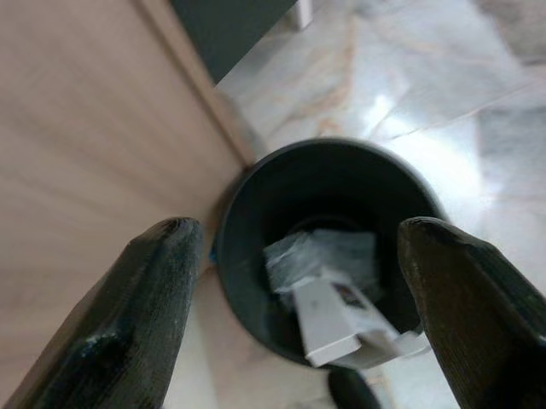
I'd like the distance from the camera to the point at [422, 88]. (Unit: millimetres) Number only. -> 780
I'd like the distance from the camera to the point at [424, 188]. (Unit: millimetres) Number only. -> 423
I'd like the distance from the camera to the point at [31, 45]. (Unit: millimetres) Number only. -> 173
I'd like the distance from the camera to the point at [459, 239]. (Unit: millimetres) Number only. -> 77
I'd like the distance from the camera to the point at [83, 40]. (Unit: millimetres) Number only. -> 192
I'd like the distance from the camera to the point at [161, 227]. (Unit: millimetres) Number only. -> 87
